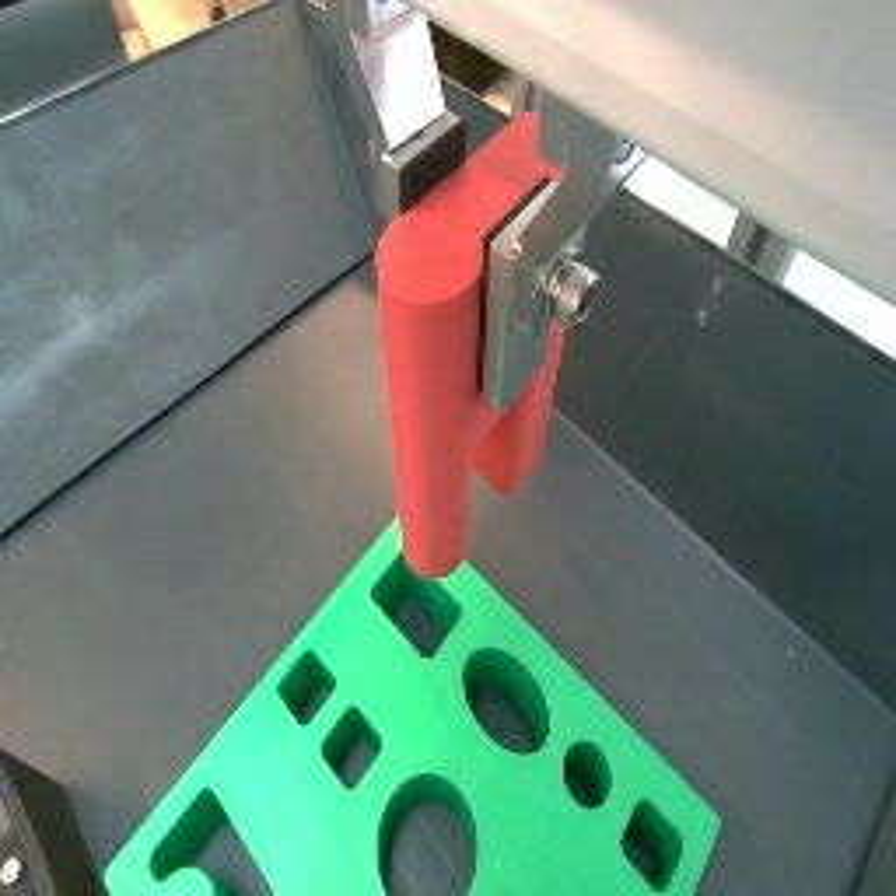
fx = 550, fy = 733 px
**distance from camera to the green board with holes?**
It's 32.1 cm away.

